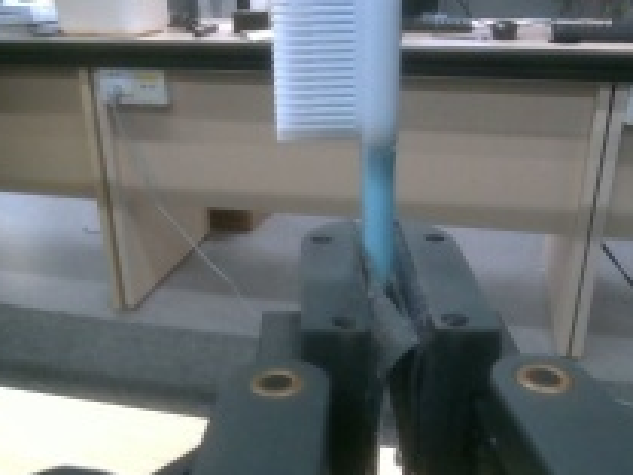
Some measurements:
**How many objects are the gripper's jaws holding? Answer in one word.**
One

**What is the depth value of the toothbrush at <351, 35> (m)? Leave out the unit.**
0.09

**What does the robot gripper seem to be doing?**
Holding up a brush

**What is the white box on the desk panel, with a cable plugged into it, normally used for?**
It is used to plug in cables for power or data.

